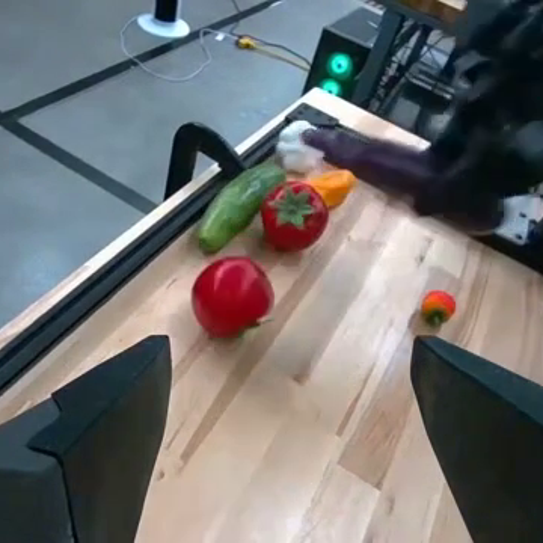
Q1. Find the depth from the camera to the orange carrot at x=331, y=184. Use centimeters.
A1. 57.3

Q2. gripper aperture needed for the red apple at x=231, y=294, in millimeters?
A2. 68

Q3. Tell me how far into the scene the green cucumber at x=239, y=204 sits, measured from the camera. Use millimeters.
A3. 504

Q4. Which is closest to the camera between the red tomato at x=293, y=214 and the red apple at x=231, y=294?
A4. red apple

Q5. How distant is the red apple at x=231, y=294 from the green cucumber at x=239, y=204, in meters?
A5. 0.137

